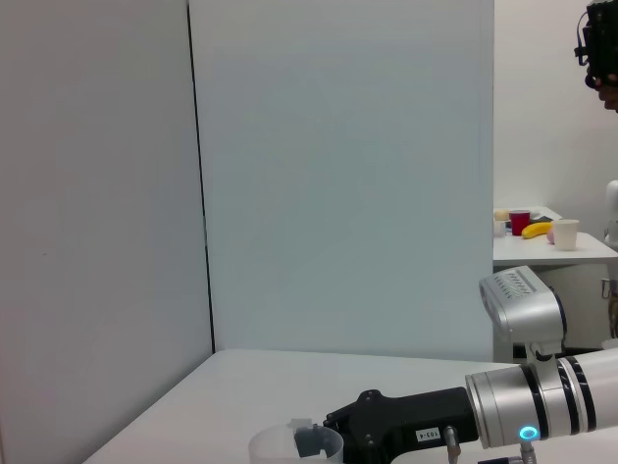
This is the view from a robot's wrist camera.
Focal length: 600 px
**Question:** What distance separates pixel 528,103 from the camera?
1) 393.1 in
2) 89.0 in
3) 239.6 in
4) 146.1 in
**Answer:** 2) 89.0 in

**Question:** dist pixel 600,172 to pixel 528,103?
1) 22.0 in
2) 14.5 in
**Answer:** 2) 14.5 in

**Question:** which one is more distant pixel 600,172 or pixel 100,102
1) pixel 600,172
2) pixel 100,102
**Answer:** 1) pixel 600,172

**Question:** Is pixel 101,283 nearer than 10 in to the camera or not?
1) No
2) Yes
**Answer:** 1) No

**Question:** How much deeper does pixel 130,433 sit in the image than pixel 36,53?
1) 8.4 in
2) 2.1 in
3) 4.2 in
4) 1.0 in
**Answer:** 3) 4.2 in

**Question:** How far away from the viewer does pixel 94,39 sit?
1) 46.5 in
2) 24.2 in
3) 89.4 in
4) 12.6 in
**Answer:** 2) 24.2 in

**Question:** Say how far pixel 130,433 is from pixel 94,39.
1) 11.5 in
2) 16.3 in
**Answer:** 2) 16.3 in

